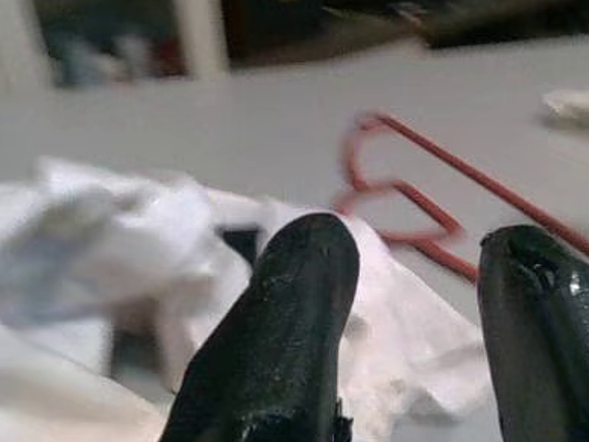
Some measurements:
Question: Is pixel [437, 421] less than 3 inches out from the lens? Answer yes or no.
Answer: no

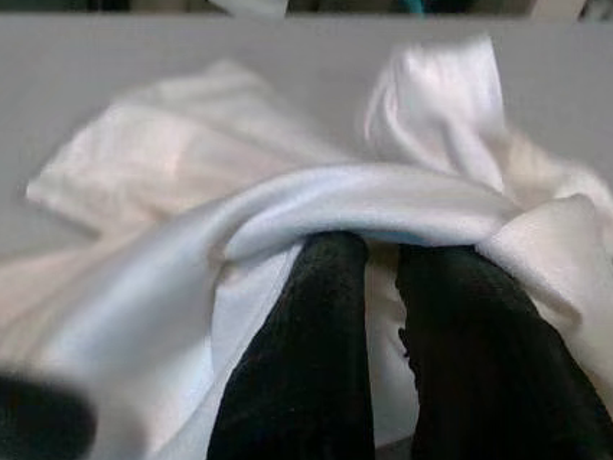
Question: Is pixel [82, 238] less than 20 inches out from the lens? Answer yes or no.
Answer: yes

